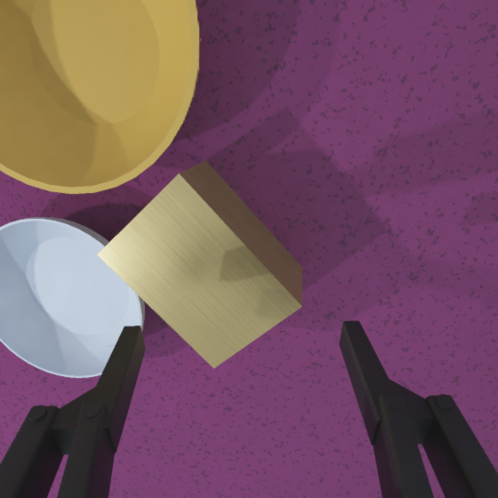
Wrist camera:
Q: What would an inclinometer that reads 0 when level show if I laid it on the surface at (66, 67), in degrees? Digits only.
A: 0
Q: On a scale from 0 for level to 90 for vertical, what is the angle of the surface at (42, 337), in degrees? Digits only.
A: 43
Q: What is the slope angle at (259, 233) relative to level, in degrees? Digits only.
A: 90
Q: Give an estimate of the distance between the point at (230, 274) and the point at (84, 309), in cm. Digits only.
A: 11.5
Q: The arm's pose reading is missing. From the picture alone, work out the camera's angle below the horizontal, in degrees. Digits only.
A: 68
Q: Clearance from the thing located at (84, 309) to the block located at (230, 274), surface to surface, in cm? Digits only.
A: 0.5
